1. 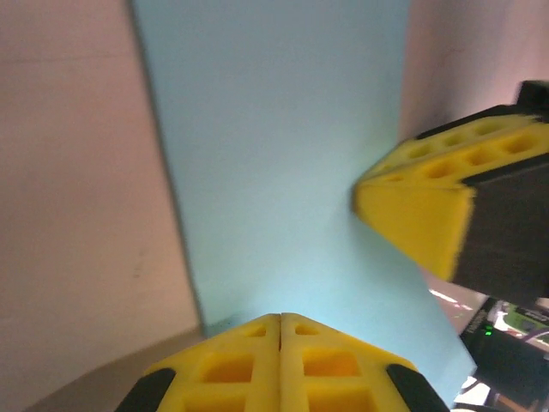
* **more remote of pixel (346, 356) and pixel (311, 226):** Pixel (311, 226).
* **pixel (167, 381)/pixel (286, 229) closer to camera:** Pixel (167, 381).
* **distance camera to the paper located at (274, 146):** 9.4 cm.
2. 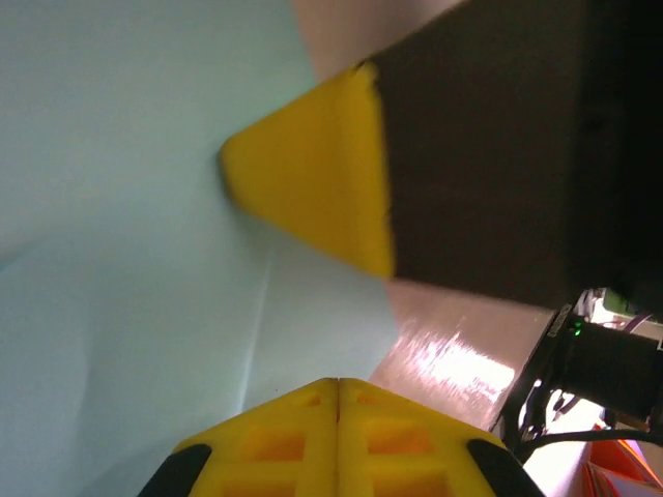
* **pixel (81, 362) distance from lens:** 7.4 cm.
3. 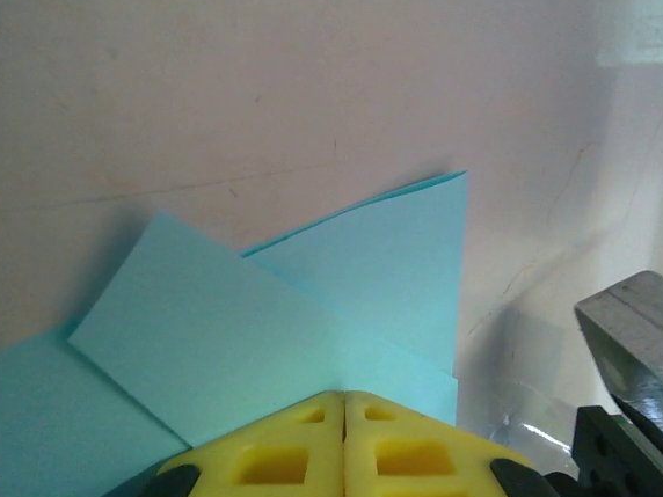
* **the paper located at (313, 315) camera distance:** 8.2 cm.
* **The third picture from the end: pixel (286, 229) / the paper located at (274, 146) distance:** 2.8 cm.
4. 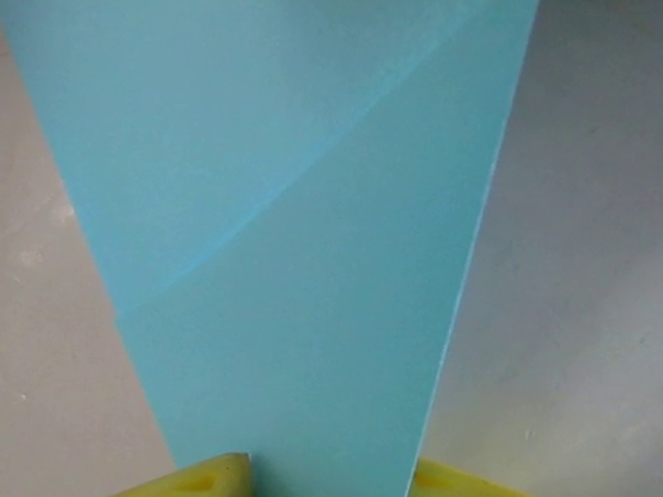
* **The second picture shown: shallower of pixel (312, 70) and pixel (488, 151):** Pixel (488, 151).
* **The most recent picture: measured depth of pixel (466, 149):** 10.1 cm.
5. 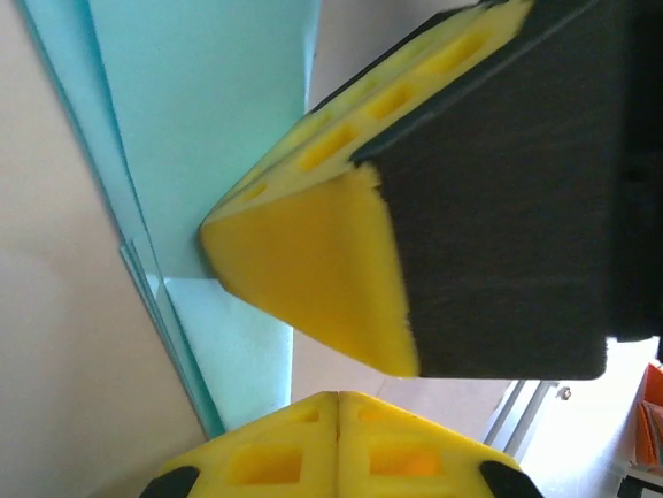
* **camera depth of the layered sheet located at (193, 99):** 7.8 cm.
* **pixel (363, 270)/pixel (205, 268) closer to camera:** Pixel (363, 270).
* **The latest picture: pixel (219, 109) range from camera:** 8.2 cm.
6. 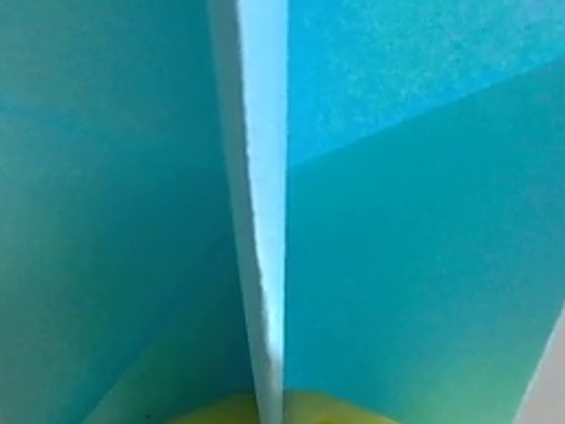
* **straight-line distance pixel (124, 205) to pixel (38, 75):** 1.8 cm.
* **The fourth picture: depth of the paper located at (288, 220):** 10.5 cm.
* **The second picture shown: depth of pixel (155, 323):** 8.3 cm.
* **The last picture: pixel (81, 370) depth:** 10.8 cm.
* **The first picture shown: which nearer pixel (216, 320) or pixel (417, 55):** Pixel (216, 320).
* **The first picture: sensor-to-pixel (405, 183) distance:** 11.4 cm.
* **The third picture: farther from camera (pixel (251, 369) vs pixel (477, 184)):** Pixel (477, 184).
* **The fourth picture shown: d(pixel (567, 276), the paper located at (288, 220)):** 5.1 cm.
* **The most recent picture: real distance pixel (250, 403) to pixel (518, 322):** 5.6 cm.
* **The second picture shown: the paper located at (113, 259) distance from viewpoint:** 7.5 cm.
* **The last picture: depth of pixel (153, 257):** 10.3 cm.
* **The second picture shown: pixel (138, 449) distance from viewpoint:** 8.5 cm.
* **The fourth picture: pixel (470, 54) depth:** 10.0 cm.
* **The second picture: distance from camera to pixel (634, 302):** 7.7 cm.
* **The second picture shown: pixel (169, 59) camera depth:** 7.5 cm.
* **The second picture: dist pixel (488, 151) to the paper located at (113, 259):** 6.7 cm.
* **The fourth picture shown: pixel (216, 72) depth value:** 10.8 cm.
